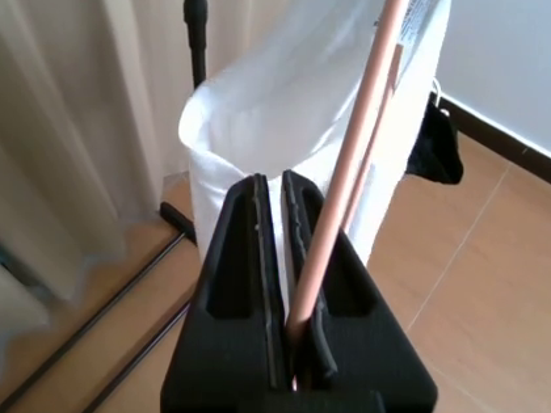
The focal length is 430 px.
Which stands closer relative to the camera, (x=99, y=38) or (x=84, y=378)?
(x=99, y=38)

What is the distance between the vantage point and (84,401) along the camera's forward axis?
1.053m

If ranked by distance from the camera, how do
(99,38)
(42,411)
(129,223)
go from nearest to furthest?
(99,38) → (42,411) → (129,223)

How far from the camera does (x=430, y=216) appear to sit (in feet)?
4.757

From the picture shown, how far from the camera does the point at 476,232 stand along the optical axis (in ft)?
4.693

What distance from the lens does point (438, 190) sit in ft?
4.952

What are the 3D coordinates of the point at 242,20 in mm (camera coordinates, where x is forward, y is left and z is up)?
(1106, 90, 487)

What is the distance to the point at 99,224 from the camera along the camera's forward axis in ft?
3.793

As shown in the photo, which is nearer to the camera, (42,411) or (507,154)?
(42,411)

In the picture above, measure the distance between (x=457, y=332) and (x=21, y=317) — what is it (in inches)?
47.17

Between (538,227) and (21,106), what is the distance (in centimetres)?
153.0

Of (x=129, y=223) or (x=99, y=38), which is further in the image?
(x=129, y=223)

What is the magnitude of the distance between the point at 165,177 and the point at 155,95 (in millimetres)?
365

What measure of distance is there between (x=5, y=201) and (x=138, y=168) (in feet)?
1.228

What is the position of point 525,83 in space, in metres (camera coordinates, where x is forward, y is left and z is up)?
(1.437, -0.805, 0.400)

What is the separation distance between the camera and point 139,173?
1174 millimetres

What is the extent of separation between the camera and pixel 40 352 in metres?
1.104

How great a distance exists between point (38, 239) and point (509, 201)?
1471 millimetres

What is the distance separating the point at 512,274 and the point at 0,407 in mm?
1490

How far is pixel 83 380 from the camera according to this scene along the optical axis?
3.539ft

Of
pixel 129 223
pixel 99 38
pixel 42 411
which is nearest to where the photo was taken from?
pixel 99 38

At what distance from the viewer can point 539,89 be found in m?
1.423

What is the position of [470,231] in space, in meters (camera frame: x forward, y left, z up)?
(1.428, -0.627, -0.081)
